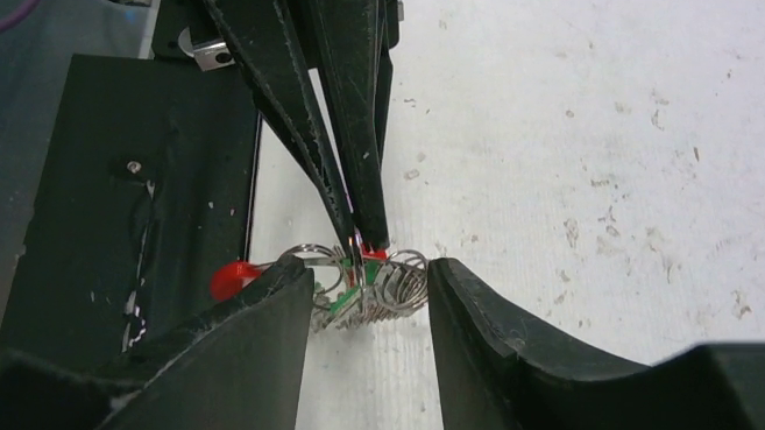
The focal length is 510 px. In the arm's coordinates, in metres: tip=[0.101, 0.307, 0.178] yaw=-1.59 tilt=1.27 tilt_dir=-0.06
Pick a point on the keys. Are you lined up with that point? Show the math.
Keys: pixel (346, 297)
Spot straight below the gripper: (358, 289)
Error right in the image ≈ -0.004 m
Error up in the image ≈ -0.003 m
Image right, in the arm's axes = (cos(yaw), sin(yaw)) = (cos(-1.59), sin(-1.59)) = (-0.019, -1.000)
Image up, in the arm's axes = (-sin(yaw), cos(yaw)) = (1.000, -0.019)
Move = error right × image right + error up × image up = -0.004 × (-0.019, -1.000) + (-0.003) × (1.000, -0.019) = (-0.003, 0.004) m
New position = tip + move = (0.101, 0.307) + (-0.003, 0.004) = (0.098, 0.311) m
Length of the move = √((-0.003)² + 0.004²) = 0.005 m
Lined up (within 0.02 m)? 0.005 < 0.02, so yes
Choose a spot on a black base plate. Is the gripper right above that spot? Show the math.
Black base plate: pixel (121, 219)
Spot straight below the gripper: (358, 289)
Error right in the image ≈ -0.139 m
Error up in the image ≈ 0.075 m
Image right, in the arm's axes = (cos(yaw), sin(yaw)) = (cos(-1.59), sin(-1.59)) = (-0.019, -1.000)
Image up, in the arm's axes = (-sin(yaw), cos(yaw)) = (1.000, -0.019)
Move = error right × image right + error up × image up = -0.139 × (-0.019, -1.000) + 0.075 × (1.000, -0.019) = (0.078, 0.138) m
New position = tip + move = (0.101, 0.307) + (0.078, 0.138) = (0.179, 0.445) m
Length of the move = √(0.078² + 0.138²) = 0.159 m
Lined up (within 0.02 m)? 0.159 ≥ 0.02, so no
